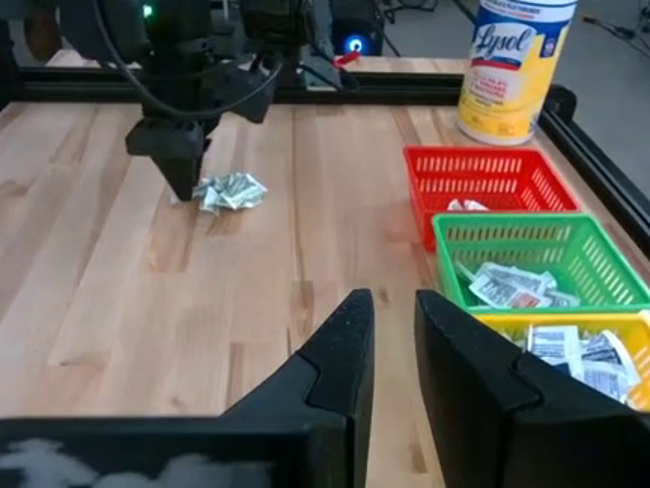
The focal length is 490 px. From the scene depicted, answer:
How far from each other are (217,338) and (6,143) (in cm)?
40.0

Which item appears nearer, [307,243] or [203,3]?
[203,3]

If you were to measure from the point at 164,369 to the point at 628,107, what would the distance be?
10.743ft

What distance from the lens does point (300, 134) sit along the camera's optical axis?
0.632 metres

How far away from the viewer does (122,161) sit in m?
0.571

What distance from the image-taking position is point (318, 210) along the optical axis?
0.516m

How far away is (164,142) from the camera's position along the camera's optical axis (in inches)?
15.30

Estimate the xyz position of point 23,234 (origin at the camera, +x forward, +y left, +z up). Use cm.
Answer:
(47.3, 28.0, 0.9)

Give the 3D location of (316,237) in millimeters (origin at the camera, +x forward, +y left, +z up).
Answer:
(485, 7, 7)

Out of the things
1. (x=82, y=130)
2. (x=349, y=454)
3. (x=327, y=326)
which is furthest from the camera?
(x=82, y=130)

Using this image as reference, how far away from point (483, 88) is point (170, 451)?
2.071ft

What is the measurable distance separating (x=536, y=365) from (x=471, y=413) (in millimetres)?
12

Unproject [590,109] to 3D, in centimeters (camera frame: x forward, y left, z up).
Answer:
(278.6, -158.2, 80.3)

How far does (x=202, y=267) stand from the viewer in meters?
0.447

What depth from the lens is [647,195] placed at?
2.144 m

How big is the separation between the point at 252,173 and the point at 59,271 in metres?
0.218

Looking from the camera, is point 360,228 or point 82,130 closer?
point 360,228

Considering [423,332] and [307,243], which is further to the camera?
[307,243]

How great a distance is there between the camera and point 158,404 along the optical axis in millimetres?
347

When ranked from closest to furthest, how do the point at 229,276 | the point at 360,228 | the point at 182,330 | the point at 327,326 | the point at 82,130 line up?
the point at 327,326 < the point at 182,330 < the point at 229,276 < the point at 360,228 < the point at 82,130

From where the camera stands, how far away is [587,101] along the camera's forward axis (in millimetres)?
2876

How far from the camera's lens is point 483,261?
1.472ft

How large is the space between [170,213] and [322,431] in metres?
0.496
